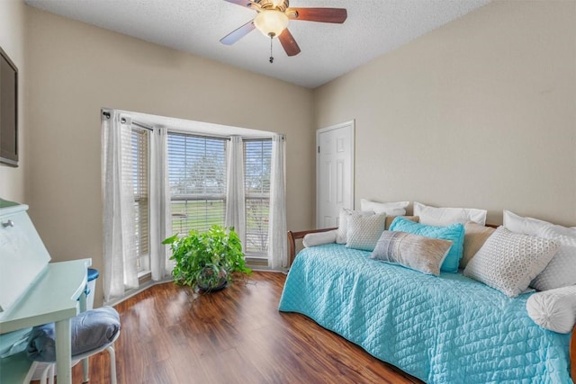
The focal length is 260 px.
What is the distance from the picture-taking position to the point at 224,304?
2.59 metres

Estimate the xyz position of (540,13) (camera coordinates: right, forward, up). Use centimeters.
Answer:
(177, 182, 125)

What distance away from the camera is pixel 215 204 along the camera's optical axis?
3.65 meters

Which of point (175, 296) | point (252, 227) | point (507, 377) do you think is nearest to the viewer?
point (507, 377)

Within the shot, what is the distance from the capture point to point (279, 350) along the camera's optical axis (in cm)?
187

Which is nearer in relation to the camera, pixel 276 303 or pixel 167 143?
pixel 276 303

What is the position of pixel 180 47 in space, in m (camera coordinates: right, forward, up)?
(-1.13, 2.73, 1.52)

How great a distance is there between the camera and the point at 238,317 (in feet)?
7.67

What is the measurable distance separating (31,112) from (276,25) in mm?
2102

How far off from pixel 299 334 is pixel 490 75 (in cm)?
257

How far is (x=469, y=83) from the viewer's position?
221 centimetres

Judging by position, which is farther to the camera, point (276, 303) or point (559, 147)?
point (276, 303)

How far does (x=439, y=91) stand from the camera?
2.41 metres

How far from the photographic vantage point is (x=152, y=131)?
3.12 meters

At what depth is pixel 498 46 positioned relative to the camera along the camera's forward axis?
2031 mm

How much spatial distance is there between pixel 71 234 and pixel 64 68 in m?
1.43

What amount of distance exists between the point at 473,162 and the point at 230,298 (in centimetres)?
261

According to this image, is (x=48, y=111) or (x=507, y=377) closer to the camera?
(x=507, y=377)

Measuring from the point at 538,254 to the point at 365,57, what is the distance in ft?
8.02

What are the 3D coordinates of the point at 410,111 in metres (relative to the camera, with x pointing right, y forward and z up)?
(1.24, 2.64, 0.82)

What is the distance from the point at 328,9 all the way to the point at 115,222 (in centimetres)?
254

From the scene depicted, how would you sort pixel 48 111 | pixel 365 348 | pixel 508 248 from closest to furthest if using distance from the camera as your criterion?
pixel 508 248 → pixel 365 348 → pixel 48 111

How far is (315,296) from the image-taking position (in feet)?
7.37
